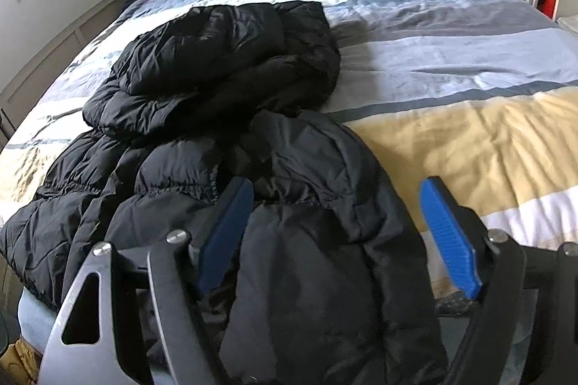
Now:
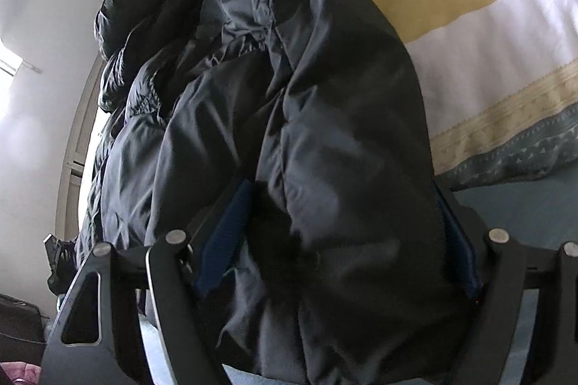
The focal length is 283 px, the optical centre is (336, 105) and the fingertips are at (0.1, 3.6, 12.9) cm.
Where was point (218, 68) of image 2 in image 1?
[298, 209]
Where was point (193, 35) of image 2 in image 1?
[240, 142]
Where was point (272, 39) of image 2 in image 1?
[350, 212]
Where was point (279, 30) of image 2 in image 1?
[357, 210]
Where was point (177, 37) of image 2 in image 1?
[218, 128]
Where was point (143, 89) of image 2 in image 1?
[199, 177]
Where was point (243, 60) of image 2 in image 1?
[314, 211]
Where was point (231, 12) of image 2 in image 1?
[304, 162]
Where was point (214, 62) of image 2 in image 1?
[278, 194]
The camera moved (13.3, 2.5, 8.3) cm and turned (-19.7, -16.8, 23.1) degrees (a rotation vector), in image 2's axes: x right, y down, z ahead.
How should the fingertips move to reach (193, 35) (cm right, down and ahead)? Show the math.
Match in image 1: (240, 142)
Lens distortion: too large to triangulate
Depth ≈ 26.0 cm
Right of the camera ≈ -14.8 cm
Down from the camera ≈ -7.2 cm
From the fingertips = (right, down, depth) − fingertips = (-14.8, -7.2, 26.0) − (0.1, 3.6, 12.9) = (-14.9, -10.8, 13.1) cm
Between the fingers? no
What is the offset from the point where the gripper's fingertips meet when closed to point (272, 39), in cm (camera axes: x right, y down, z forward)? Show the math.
Match in image 1: (350, 212)
Lens distortion: small
Without the rotation = (350, 212) rotated by (19.7, 16.8, -23.1) degrees = (455, 85)
Disparity in x = 455 − 272 = 183 px
Pixels from centre = 455 − 336 = 119 px
Depth = (focal length × move right − pixels from centre × move ahead) ÷ disparity = (283 × 13.3 − 119 × 8.3) ÷ 183 = (3763.9 − 987.7) ÷ 183 = 2776.2 ÷ 183 = 15.2 cm
Right of the camera ≈ -3.6 cm
Down from the camera ≈ -3.7 cm
From the fingertips = (right, down, depth) − fingertips = (-3.6, -3.7, 15.2) − (0.1, 3.6, 12.9) = (-3.7, -7.3, 2.3) cm
Between the fingers? no
